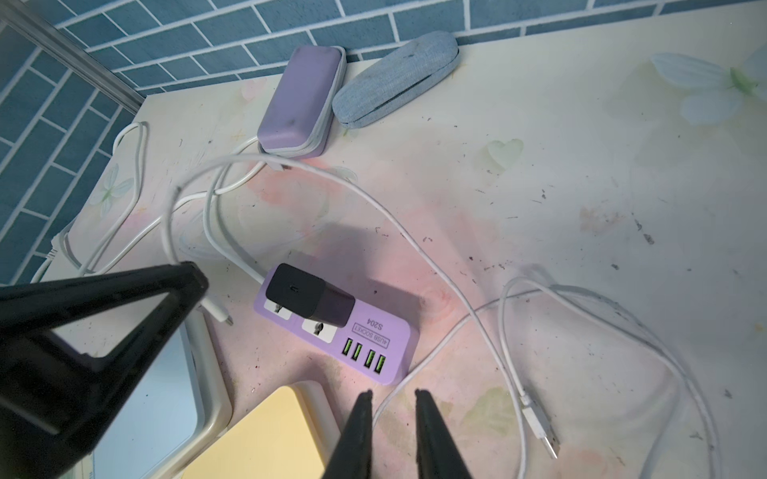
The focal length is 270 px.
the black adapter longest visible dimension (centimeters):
7
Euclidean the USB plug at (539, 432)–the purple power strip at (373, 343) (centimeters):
13
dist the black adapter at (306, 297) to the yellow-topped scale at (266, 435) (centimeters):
12
